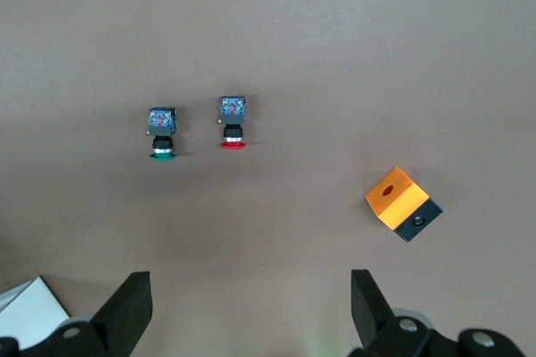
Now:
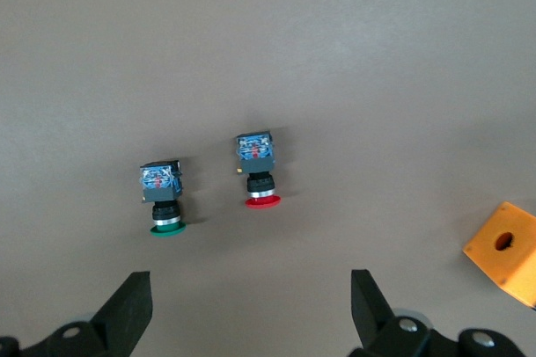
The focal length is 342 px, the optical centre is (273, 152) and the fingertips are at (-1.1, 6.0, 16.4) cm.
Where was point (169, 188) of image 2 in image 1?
[168, 127]
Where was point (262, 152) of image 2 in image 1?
[237, 110]
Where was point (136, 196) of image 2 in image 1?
[142, 130]
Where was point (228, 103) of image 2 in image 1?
[217, 71]
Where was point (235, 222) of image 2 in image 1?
[211, 158]
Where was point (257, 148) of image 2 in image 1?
[234, 107]
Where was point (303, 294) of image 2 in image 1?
[252, 216]
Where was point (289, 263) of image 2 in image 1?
[245, 192]
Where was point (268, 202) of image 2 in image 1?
[237, 146]
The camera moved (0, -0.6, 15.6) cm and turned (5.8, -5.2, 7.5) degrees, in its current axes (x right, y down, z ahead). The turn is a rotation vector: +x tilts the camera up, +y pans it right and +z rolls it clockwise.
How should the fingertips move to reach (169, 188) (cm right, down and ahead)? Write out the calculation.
Same point in image 1: (168, 127)
Lens distortion: small
Without the rotation = (168, 127) rotated by (-5.8, 5.2, -7.5) degrees = (201, 173)
Parallax in x = 201 - 169 = 32 px
Pixels from centre = 201 - 273 = -72 px
Depth = (focal length * move right - pixels from centre * move ahead) / parallax = (342 * 0 - (-72) * 15.6) / 32 = (0 - (-1123.2)) / 32 = 1123.2 / 32 = 35.1 cm
Right of the camera = (x - centre x) * depth / focal length = (169 - 273) * 35.1 / 342 = -10.7 cm
Down from the camera = (y - centre y) * depth / focal length = (188 - 152) * 35.1 / 342 = 3.7 cm
From the fingertips = (right, down, depth) - fingertips = (-10.7, 3.7, 35.1) - (-1.1, 6.0, 16.4) = (-9.6, -2.3, 18.7) cm
Between the fingers? no
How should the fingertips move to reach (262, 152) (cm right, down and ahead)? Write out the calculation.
Same point in image 1: (237, 110)
Lens distortion: small
Without the rotation = (237, 110) rotated by (-5.8, 5.2, -7.5) degrees = (265, 148)
Parallax in y = 148 - 152 = -4 px, too small to triangulate
Depth by eye ~ 34.4 cm
Right of the camera = (x - centre x) * depth / focal length = (262 - 273) * 34.4 / 342 = -1.1 cm
Down from the camera = (y - centre y) * depth / focal length = (152 - 152) * 34.4 / 342 = 0.0 cm
From the fingertips = (right, down, depth) - fingertips = (-1.1, 0.0, 34.4) - (-1.1, 6.0, 16.4) = (0.0, -6.0, 18.0) cm
Between the fingers? no
